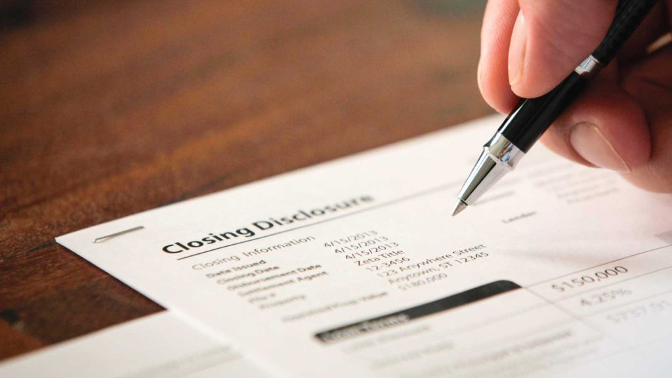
How broad is the pen barrel at (539, 113), in meters?
0.012

